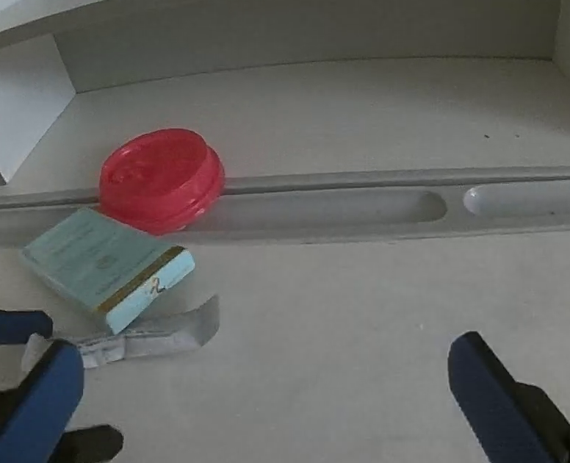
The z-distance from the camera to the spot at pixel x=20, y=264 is 24.3 centimetres.
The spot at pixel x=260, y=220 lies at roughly 24.0 centimetres from the camera.
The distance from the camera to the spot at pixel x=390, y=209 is 23.1 centimetres.
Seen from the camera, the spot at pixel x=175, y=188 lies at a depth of 24.6 centimetres.
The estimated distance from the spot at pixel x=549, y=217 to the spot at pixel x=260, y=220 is 15.6 centimetres.
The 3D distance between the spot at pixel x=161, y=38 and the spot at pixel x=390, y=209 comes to 27.4 centimetres.
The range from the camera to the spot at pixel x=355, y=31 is 35.3 centimetres.
